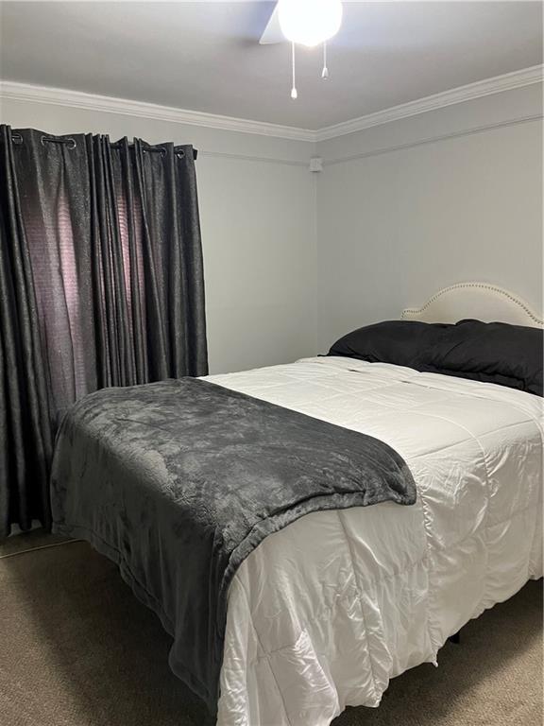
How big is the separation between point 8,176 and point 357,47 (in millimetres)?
1806

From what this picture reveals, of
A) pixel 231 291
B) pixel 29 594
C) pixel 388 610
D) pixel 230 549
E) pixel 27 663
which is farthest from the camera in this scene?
pixel 231 291

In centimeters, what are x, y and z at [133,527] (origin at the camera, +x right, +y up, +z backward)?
(-46, -55, -187)

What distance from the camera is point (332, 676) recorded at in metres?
1.54

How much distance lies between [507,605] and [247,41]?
2.61m

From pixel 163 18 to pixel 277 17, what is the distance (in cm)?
51

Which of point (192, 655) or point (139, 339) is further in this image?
point (139, 339)

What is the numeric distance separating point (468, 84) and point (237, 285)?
1.89 meters

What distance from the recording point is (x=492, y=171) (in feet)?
10.4

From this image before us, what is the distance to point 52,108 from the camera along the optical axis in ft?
10.2

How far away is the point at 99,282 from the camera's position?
3.17 m

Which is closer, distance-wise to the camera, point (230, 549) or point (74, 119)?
point (230, 549)

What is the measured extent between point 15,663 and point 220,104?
3.05 meters

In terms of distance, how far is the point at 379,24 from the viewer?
2.29 m

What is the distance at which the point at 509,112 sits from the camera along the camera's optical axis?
3.03m

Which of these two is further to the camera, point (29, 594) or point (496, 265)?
point (496, 265)

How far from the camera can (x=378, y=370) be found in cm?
304

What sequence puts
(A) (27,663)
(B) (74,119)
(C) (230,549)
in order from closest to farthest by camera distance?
(C) (230,549), (A) (27,663), (B) (74,119)

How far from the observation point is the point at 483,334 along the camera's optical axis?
288 cm

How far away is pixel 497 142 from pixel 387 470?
2286 millimetres

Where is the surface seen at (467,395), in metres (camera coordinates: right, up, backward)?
(0.86, -0.14, -2.46)

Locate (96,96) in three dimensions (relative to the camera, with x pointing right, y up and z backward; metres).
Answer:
(-0.99, 1.50, -3.17)

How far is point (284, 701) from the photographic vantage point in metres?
1.45
